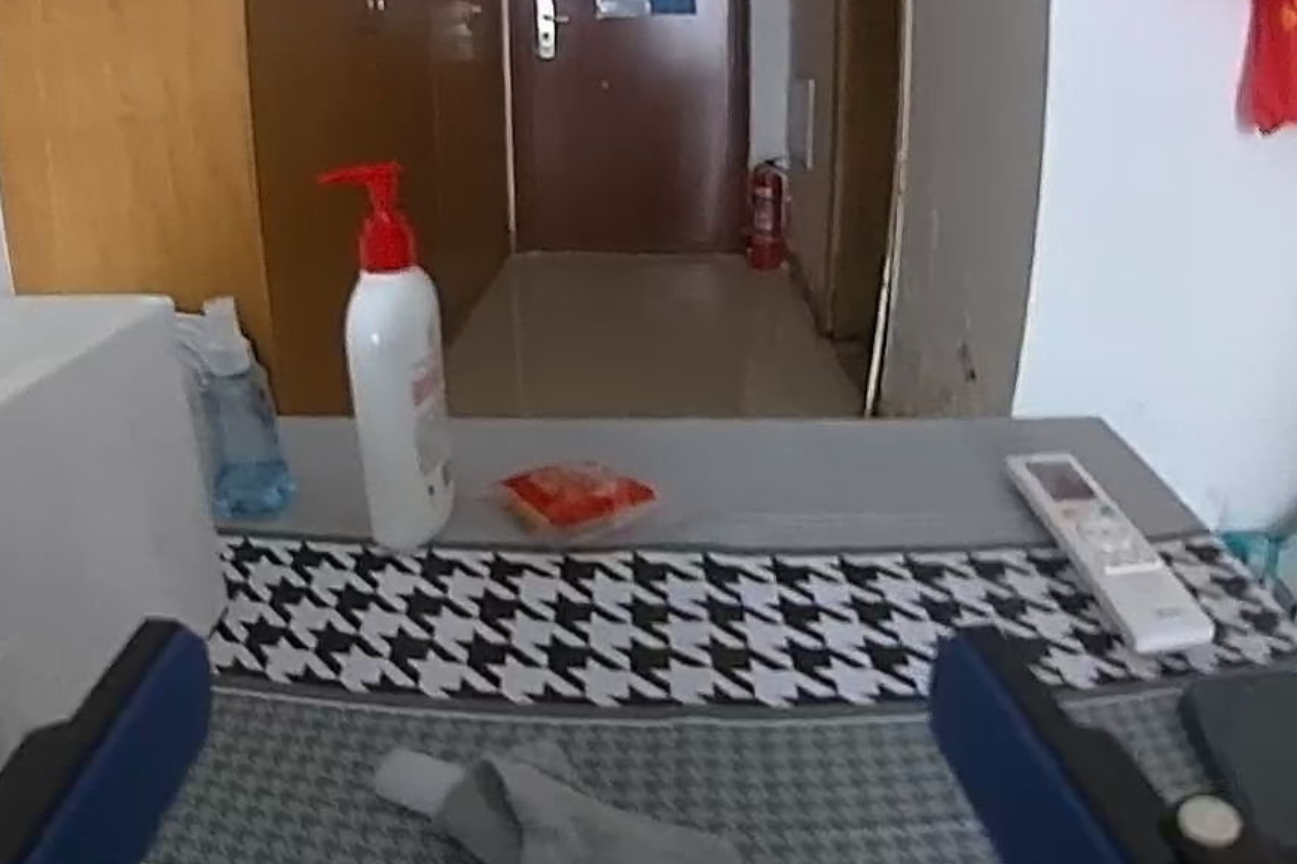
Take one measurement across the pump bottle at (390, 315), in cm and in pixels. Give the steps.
Actual size ~ 20.2 cm
Endpoints: (371, 163), (419, 547)
Size in the image = sqrt((419 - 371)**2 + (547 - 163)**2) = 387 px
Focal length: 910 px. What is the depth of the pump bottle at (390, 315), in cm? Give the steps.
Depth = focal length * actual size / size in the image = 910 * 20.2 / 387 = 47.5 cm
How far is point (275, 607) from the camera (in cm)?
43.2
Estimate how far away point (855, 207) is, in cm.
277.5
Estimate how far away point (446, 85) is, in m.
2.837
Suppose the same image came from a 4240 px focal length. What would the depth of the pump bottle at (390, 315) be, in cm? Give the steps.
Depth = focal length * actual size / size in the image = 4240 * 20.2 / 387 = 221.3 cm
